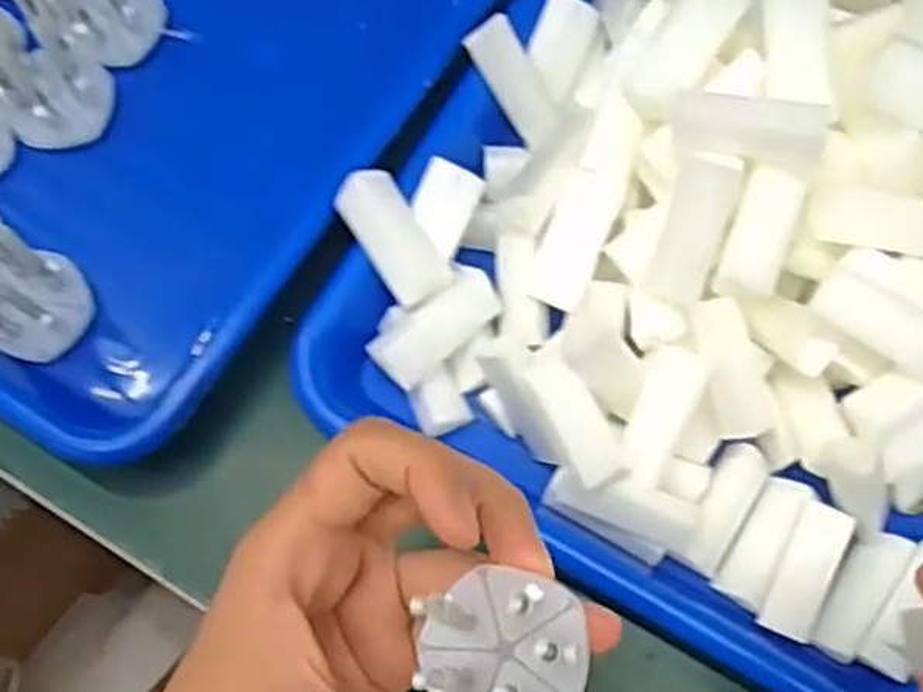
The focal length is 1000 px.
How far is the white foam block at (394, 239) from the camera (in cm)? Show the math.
Endpoints: (349, 175), (432, 296)
Physical size ≈ 5.0 cm
Size in the image = √((432 − 349)² + (296 − 175)²) = 147 px
Distance = focal length × physical size ÷ size in the image = 1000 × 5.0 ÷ 147 = 34.0 cm
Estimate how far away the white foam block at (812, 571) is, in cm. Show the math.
Endpoints: (833, 507), (780, 635)
Physical size ≈ 4.7 cm
Size in the image = √((833 − 780)² + (635 − 507)²) = 139 px
Distance = focal length × physical size ÷ size in the image = 1000 × 4.7 ÷ 139 = 33.8 cm
